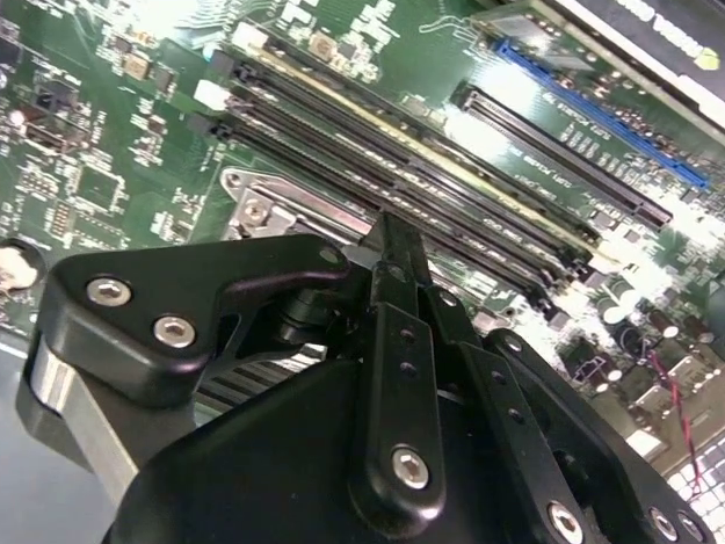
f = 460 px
In the depth comparison of pixel (604, 311) and pixel (232, 300), the closer one is pixel (232, 300).
The depth of pixel (465, 493) is 7 cm.
The estimated depth of pixel (682, 261) from the camera is 19 cm.
Pixel (263, 212) and pixel (682, 261) are 17 cm apart.
